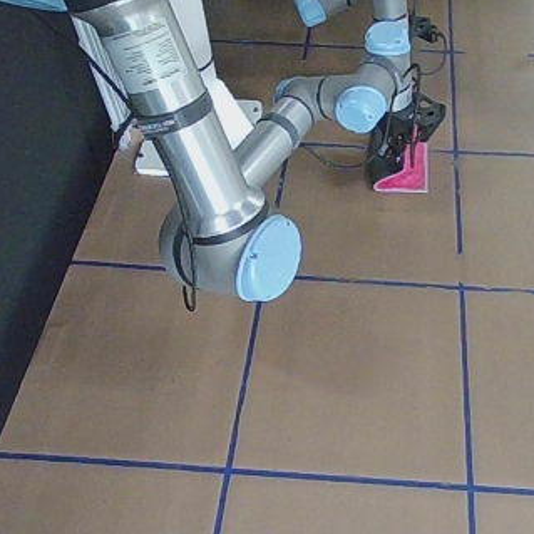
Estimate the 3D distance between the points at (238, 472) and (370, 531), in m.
0.235
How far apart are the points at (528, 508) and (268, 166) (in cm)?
69.1
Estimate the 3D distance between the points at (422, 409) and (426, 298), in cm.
23.6
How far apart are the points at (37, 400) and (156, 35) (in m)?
0.723
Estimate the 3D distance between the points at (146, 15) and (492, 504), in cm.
83.8
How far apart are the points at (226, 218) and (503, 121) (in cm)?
98.2
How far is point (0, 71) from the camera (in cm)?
110.6
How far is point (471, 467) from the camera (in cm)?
102.6
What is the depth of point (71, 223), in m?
1.465
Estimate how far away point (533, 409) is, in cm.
108.5
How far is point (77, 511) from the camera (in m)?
0.983
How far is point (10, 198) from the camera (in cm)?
118.9
